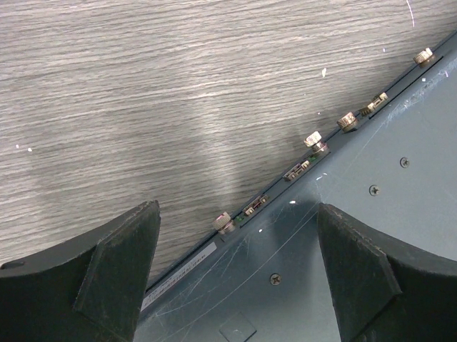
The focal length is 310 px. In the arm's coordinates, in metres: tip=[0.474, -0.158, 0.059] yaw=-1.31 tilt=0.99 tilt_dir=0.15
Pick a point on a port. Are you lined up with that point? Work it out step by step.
Port: pixel (250, 209)
Going straight down, the gripper lands at: (227, 208)
Gap right in the image ≈ 0.009 m
Gap up in the image ≈ 0.000 m
Image right, in the arm's axes = (cos(yaw), sin(yaw)) = (cos(-1.31), sin(-1.31)) = (0.258, -0.966)
Image up, in the arm's axes = (-sin(yaw), cos(yaw)) = (0.966, 0.258)
Move = gap right × image right + gap up × image up = 0.009 × (0.258, -0.966) + 0.000 × (0.966, 0.258) = (0.002, -0.009) m
Goal = tip + move = (0.474, -0.158) + (0.002, -0.009) = (0.476, -0.167) m
Distance to move = √(0.002² + (-0.009)²) = 0.009 m
Lined up (within 0.02 m)? 0.009 < 0.02, so yes
